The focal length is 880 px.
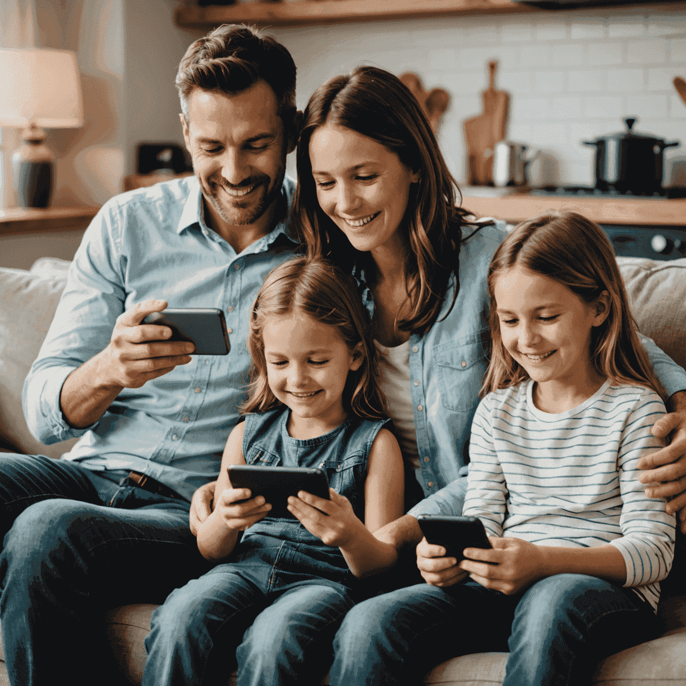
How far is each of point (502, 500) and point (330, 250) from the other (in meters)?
0.62

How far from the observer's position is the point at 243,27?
1.84m

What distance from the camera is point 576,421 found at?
1.46m

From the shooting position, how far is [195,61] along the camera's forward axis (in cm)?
180

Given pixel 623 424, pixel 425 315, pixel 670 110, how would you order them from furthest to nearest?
pixel 670 110, pixel 425 315, pixel 623 424

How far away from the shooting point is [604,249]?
1516mm

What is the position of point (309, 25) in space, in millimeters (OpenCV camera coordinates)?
(-171, -1603, 4422)

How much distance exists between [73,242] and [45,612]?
300 centimetres

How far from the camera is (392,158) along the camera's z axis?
5.46 ft

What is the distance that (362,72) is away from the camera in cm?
167

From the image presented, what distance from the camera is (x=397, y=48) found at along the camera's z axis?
426 cm

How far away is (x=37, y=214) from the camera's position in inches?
148

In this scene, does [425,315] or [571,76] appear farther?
[571,76]

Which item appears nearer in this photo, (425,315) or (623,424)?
(623,424)

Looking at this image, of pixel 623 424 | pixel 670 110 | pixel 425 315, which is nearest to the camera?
pixel 623 424

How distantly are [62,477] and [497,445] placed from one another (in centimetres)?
86

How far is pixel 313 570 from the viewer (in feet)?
4.98

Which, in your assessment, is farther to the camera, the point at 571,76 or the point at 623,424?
the point at 571,76

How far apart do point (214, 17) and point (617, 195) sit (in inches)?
84.7

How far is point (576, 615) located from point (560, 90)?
10.5ft

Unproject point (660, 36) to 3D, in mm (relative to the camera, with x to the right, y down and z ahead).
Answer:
(1347, -1303, 3723)

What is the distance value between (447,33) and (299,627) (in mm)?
3446

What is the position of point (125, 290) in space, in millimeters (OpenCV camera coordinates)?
(-478, -114, 1923)
